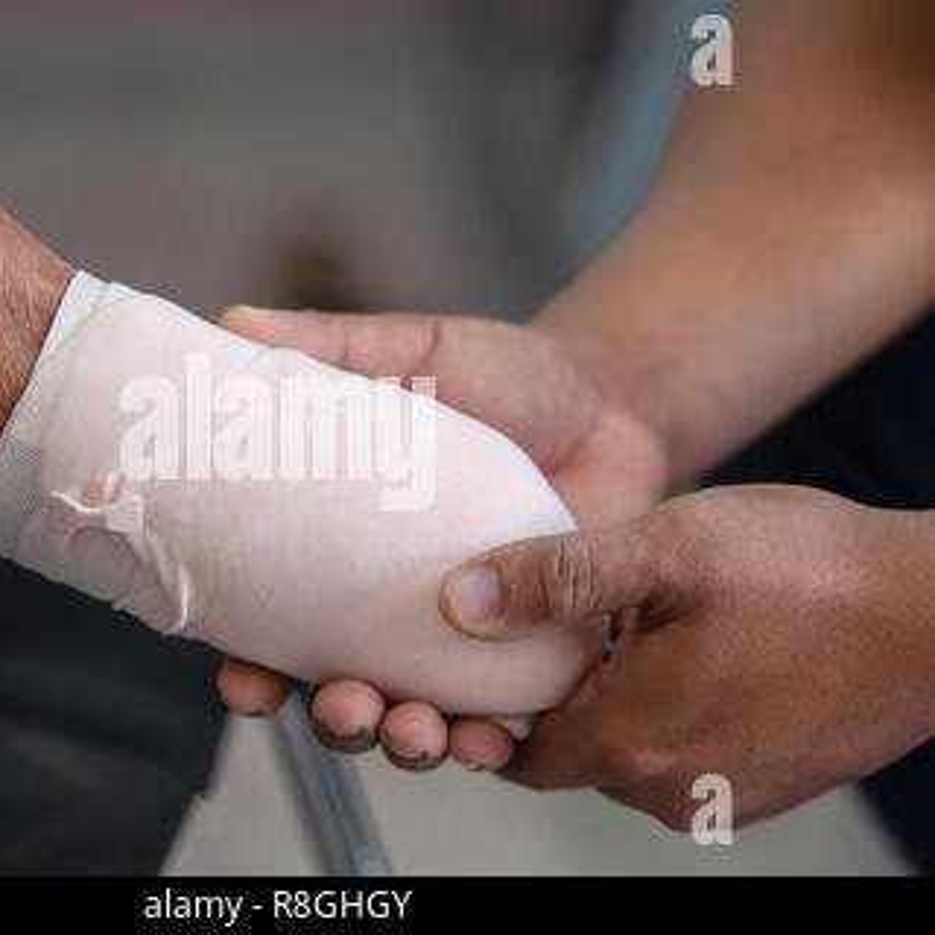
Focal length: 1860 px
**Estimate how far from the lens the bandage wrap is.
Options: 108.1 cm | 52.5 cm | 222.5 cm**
52.5 cm

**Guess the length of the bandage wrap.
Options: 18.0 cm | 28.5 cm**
18.0 cm

